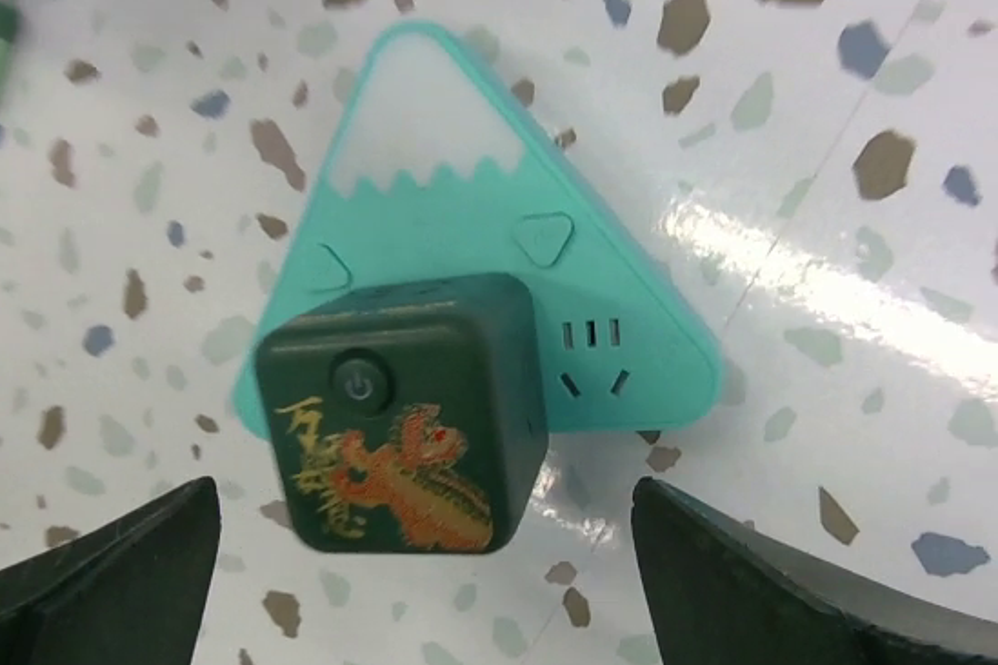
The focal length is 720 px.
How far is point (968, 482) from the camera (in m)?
0.201
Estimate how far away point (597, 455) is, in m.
0.232
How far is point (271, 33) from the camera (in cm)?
25.2
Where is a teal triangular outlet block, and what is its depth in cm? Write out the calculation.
Pixel: (442, 182)
Edges: (320, 173), (702, 323)
Apparent span = sqrt((702 - 320)^2 + (323 - 173)^2) = 410 px
Actual span: about 11.4 cm
Distance = focal length * actual span / apparent span = 720 * 11.4 / 410 = 20.0 cm
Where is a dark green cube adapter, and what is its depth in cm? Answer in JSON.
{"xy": [402, 387], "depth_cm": 15.1}
